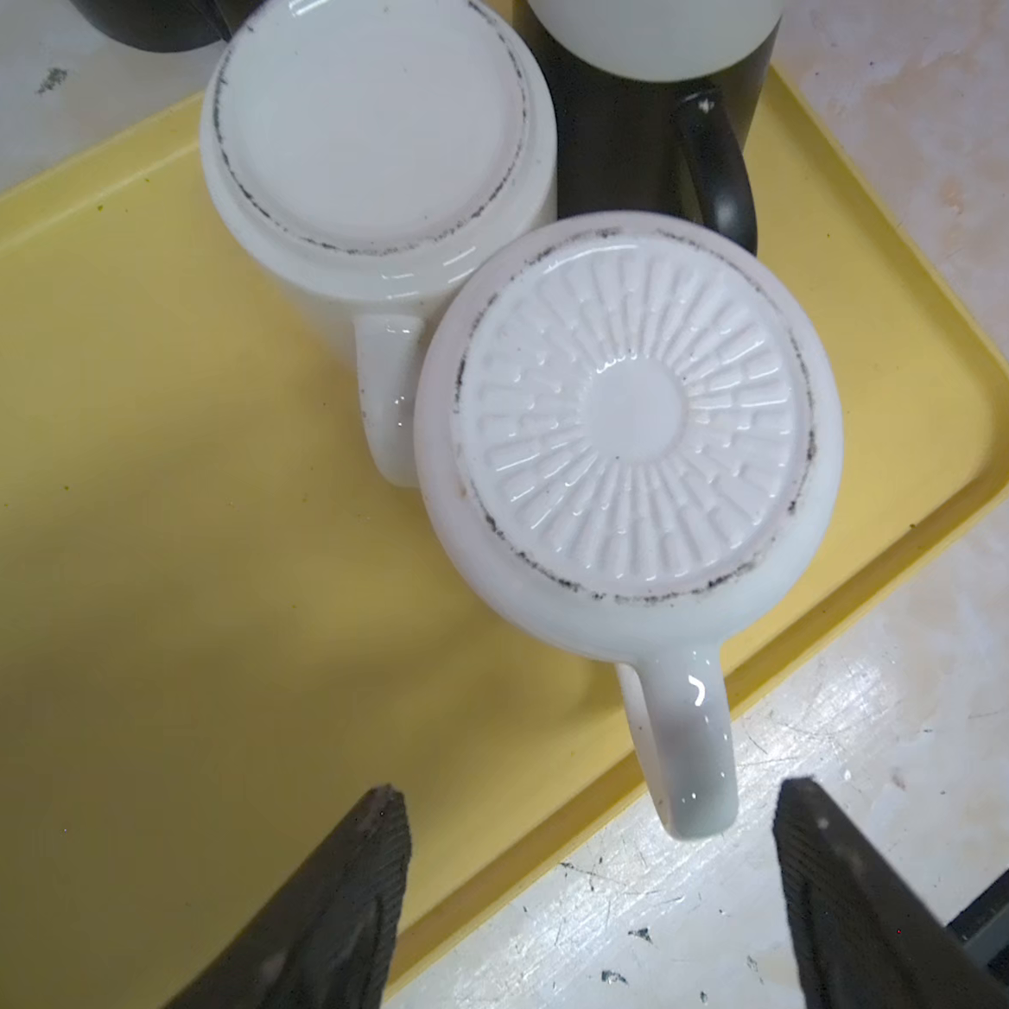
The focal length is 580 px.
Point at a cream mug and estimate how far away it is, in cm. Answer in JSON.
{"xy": [379, 113], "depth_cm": 13.1}
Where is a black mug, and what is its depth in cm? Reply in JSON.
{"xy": [656, 70], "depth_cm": 14.7}
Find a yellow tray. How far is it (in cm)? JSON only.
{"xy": [114, 628], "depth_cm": 18.4}
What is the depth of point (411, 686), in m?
0.187
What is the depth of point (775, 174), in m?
0.224
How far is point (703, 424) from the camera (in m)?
0.118
